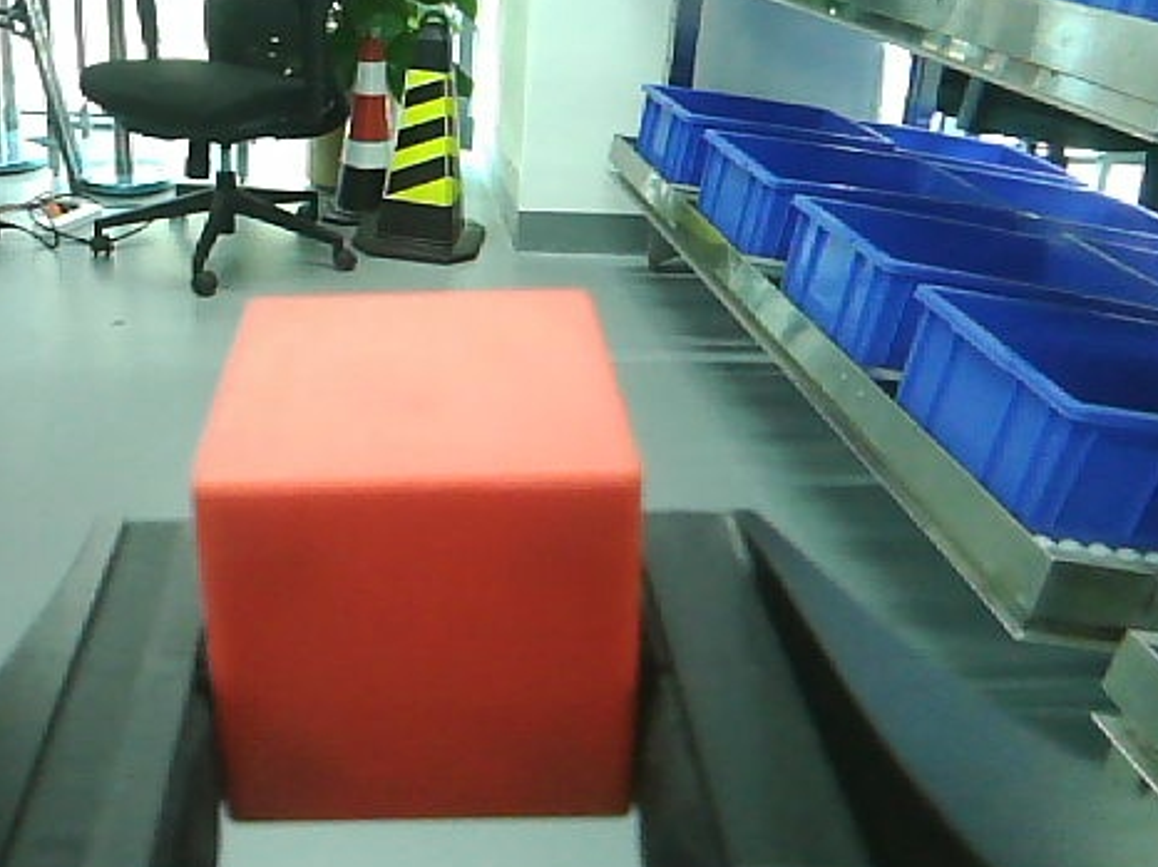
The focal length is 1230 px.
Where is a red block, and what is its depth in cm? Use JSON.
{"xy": [416, 483], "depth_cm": 8.5}
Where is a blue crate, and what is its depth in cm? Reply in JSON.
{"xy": [1072, 408], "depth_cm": 126.7}
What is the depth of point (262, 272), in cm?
310.8
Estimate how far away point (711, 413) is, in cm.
245.8
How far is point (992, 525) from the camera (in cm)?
136.8
